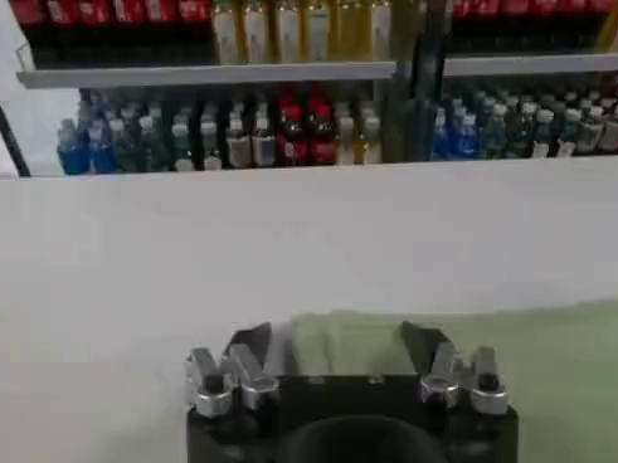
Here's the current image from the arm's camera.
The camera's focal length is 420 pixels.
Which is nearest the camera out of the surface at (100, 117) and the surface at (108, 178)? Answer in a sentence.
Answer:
Between the surface at (100, 117) and the surface at (108, 178), the one that comes first in depth is the surface at (108, 178).
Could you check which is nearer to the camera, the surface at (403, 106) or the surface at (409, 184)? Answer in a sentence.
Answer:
Of the surface at (403, 106) and the surface at (409, 184), the one in front from the camera's view is the surface at (409, 184).
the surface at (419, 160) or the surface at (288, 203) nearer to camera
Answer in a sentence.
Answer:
Comparing the surface at (419, 160) with the surface at (288, 203), the nearer to the camera is the surface at (288, 203).
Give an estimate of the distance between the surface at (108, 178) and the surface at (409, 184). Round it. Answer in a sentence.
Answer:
The estimated distance from the surface at (409, 184) to the surface at (108, 178) is 27 cm.
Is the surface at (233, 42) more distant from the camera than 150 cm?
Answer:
No
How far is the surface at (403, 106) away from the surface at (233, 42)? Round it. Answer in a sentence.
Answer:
The estimated distance from the surface at (233, 42) to the surface at (403, 106) is 44 cm.
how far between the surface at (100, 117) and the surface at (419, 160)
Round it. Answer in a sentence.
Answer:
The surface at (100, 117) and the surface at (419, 160) sit about 87 cm from each other.
